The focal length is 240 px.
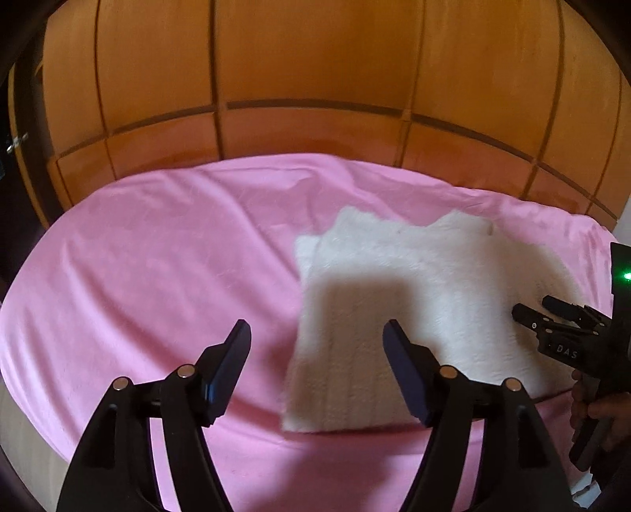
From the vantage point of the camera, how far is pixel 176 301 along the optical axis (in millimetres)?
225

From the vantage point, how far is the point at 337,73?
0.35m

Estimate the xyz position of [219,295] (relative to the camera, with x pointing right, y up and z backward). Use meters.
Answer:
(-0.101, -0.034, -0.235)

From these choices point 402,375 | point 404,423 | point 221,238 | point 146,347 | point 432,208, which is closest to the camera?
point 402,375

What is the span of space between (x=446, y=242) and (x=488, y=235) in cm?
9.0

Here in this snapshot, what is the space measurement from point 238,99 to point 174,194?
0.23 m

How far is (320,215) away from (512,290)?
286 mm

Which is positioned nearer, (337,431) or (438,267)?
(337,431)

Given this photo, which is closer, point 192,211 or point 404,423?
point 404,423

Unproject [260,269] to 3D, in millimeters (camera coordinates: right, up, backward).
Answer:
(-63, -9, -264)

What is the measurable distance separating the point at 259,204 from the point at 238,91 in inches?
10.37

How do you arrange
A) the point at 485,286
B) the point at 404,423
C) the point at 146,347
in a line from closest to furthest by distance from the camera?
the point at 404,423 → the point at 146,347 → the point at 485,286

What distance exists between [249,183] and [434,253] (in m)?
0.32

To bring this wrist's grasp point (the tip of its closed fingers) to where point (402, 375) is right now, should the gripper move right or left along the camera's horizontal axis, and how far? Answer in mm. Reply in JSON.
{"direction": "right", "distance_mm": 35}

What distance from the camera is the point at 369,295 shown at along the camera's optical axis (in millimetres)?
222

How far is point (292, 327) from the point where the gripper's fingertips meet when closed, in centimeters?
8.9

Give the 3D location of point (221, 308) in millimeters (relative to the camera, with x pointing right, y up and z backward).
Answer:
(-95, -46, -224)

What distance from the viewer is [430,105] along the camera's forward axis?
37.0 centimetres

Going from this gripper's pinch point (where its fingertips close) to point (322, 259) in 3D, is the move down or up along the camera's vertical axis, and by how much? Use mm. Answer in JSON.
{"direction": "up", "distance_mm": 38}

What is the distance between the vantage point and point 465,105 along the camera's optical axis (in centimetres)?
35.0

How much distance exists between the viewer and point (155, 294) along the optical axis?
0.751 feet

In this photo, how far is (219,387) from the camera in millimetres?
73

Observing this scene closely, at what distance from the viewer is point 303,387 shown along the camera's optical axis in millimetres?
163

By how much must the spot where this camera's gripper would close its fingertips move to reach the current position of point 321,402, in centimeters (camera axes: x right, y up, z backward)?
(0.3, -6.6, -2.3)

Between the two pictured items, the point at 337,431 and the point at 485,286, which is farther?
the point at 485,286

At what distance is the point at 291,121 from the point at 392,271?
372 mm

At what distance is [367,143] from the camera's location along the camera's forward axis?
1.483 ft
